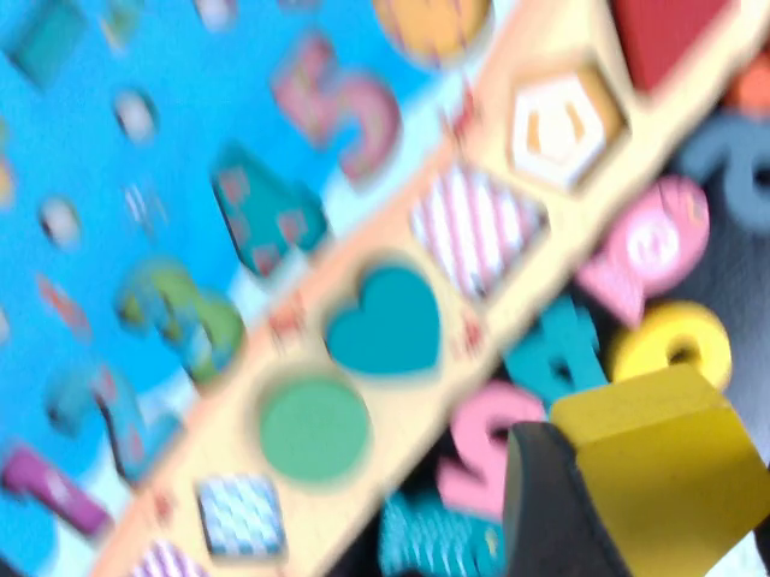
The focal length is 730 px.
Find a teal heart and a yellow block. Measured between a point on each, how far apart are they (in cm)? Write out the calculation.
Teal heart: at (389, 321), depth ≈ 21.2 cm
Yellow block: at (650, 440), depth ≈ 10.3 cm
Offset in the image plane ≈ 3.8 cm
Depth offset = 21.2 - 10.3 = 10.9 cm
Straight-line distance = sqrt(offset in the image plane^2 + depth offset^2) = sqrt(3.8^2 + 10.9^2) = 11.5 cm
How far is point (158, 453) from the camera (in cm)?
22.0
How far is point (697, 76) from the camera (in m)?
0.201
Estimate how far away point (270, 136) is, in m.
0.209
